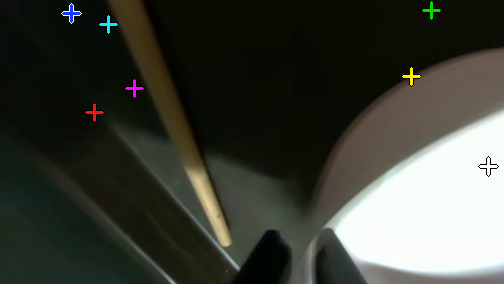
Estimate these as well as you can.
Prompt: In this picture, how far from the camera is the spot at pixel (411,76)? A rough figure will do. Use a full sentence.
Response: Relative to the camera, the spot at pixel (411,76) sits at a depth of 9 cm.

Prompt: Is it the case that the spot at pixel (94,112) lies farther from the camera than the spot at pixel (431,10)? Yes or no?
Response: yes

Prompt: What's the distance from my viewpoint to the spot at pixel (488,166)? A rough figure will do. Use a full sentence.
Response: Looking through the camera, the spot at pixel (488,166) is about 10 cm away.

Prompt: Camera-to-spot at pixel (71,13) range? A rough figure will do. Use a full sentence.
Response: Looking through the camera, the spot at pixel (71,13) is about 9 cm away.

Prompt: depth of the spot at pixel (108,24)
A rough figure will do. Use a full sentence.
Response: The z-distance from the camera to the spot at pixel (108,24) is 9 cm.

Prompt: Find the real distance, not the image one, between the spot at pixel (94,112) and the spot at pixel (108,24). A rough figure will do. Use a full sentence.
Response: Between the spot at pixel (94,112) and the spot at pixel (108,24), the distance is 3 cm.

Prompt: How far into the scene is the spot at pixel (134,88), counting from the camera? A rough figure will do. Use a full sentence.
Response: The range from the camera to the spot at pixel (134,88) is 10 cm.

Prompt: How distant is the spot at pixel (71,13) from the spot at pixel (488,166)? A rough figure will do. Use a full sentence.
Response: The spot at pixel (488,166) and the spot at pixel (71,13) are 12 cm apart.

